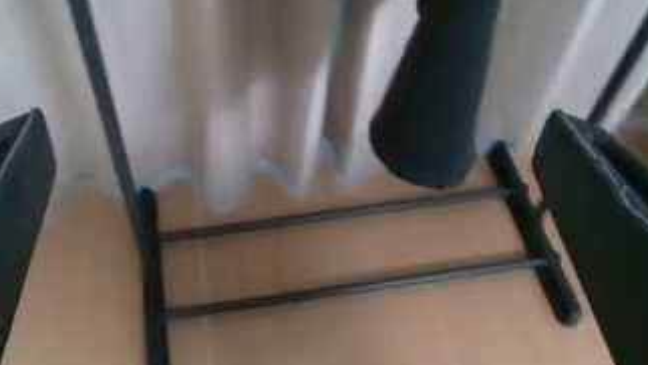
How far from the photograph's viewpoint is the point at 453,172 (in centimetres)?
62.8

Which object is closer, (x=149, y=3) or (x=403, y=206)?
(x=149, y=3)

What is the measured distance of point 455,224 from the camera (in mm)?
1401

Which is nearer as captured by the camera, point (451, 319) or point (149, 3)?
point (149, 3)

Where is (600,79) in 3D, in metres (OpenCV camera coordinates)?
(0.553, -0.208, 1.392)

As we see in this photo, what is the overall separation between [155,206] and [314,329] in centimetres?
42.6

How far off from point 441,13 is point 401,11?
1.983ft

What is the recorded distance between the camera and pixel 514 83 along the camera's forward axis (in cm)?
133.5

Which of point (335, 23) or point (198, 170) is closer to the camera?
point (335, 23)

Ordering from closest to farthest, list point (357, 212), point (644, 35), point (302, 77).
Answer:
point (644, 35), point (302, 77), point (357, 212)

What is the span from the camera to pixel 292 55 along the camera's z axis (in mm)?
1142

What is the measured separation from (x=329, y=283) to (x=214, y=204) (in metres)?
0.291

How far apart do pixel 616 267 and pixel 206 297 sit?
3.743ft

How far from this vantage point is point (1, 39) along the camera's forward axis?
3.212ft

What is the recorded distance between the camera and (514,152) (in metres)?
1.487

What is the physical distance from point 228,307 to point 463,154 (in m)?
0.754

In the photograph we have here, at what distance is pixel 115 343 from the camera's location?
121.0 centimetres

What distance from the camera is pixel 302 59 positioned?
113.9 cm

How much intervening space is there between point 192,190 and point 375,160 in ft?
1.299

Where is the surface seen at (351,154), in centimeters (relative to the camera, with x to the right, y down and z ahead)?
(5.1, -5.8, 135.1)

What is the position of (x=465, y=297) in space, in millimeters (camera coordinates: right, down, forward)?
(267, 219, 1307)

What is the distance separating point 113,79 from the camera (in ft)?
3.654

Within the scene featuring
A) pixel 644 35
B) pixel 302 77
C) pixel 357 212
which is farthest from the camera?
pixel 357 212
